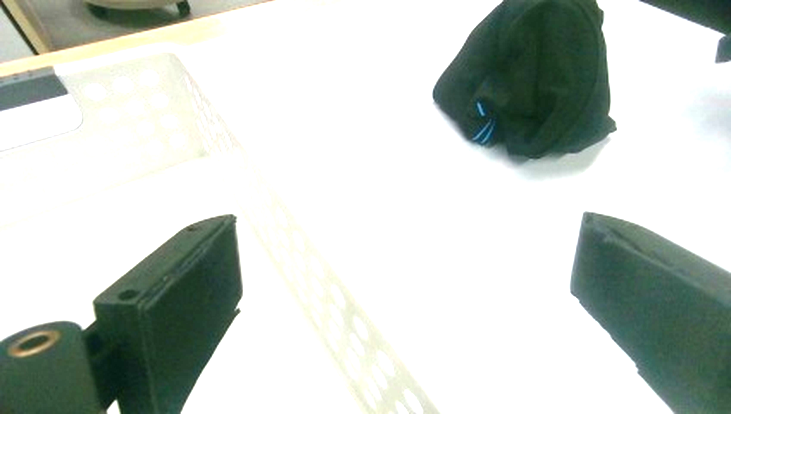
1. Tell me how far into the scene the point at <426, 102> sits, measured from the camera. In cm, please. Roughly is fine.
34
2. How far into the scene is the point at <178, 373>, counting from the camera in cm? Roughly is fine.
7
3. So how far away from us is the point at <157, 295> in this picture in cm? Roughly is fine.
6
